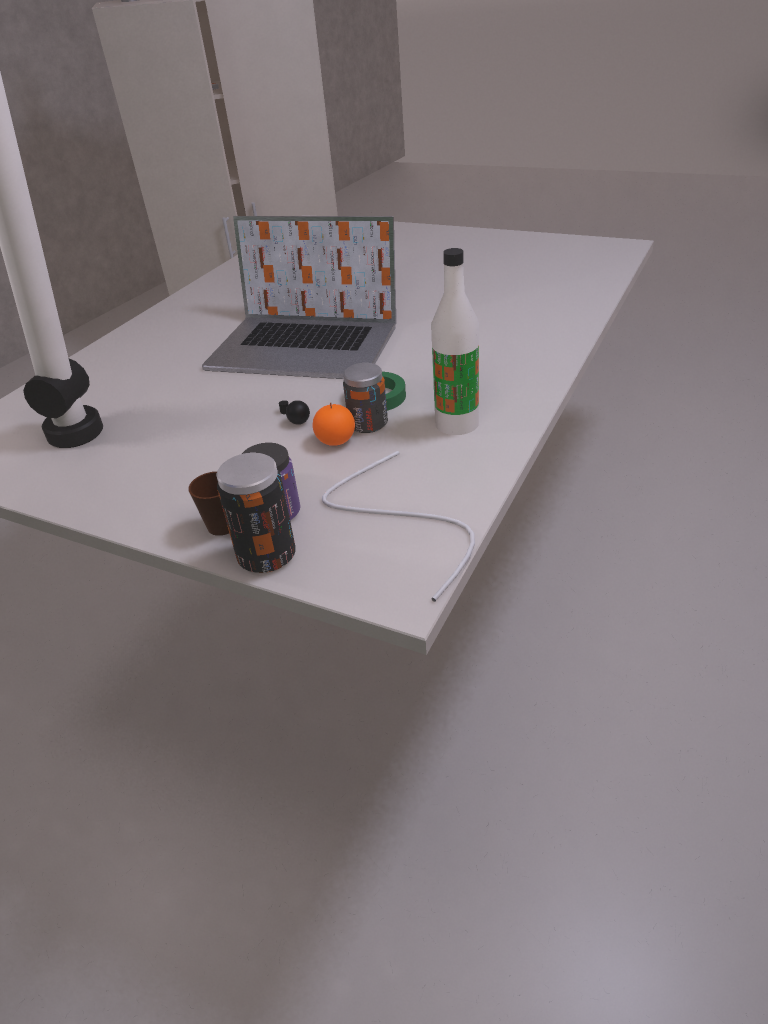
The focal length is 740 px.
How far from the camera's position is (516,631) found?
1.841 m

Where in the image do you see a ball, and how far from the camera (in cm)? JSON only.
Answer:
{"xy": [297, 412], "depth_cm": 130.3}

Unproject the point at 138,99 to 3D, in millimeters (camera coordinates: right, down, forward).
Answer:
(-740, -1244, 2229)

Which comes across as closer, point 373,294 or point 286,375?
point 286,375

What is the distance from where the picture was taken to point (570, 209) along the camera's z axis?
171.07 inches

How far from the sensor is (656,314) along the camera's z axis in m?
3.168

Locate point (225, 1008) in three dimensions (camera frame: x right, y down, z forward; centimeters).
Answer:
(-26.7, 83.5, 124.3)

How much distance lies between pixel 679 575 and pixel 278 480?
1356 mm

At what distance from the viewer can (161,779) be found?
1595mm

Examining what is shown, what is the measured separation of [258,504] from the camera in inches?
37.46

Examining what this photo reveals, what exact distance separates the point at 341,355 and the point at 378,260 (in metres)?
0.226

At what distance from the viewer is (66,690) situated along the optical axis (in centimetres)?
180.9

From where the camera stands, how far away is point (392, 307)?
159.1 cm

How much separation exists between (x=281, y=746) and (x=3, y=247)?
1.110m

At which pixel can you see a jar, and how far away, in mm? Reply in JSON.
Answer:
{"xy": [256, 512], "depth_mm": 958}

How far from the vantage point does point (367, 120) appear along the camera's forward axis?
16.782 feet

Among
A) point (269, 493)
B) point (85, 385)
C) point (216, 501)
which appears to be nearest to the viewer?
point (269, 493)

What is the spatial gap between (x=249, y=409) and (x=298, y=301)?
0.379m
